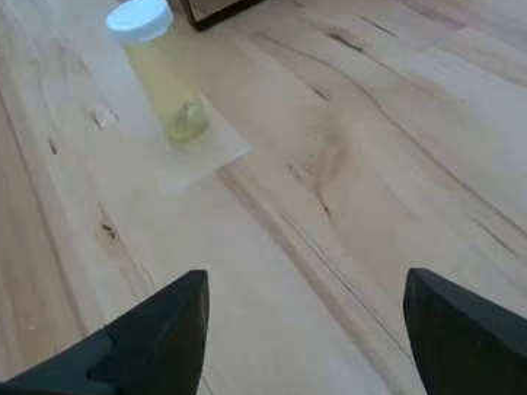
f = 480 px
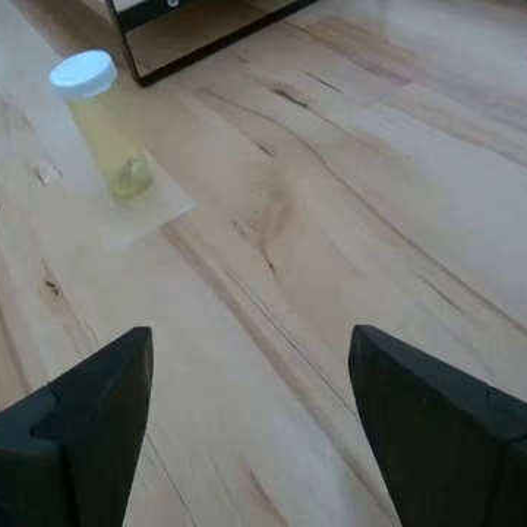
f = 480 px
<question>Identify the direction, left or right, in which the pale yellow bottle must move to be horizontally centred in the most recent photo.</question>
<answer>Right</answer>
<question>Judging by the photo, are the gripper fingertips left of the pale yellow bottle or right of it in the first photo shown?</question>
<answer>Right</answer>
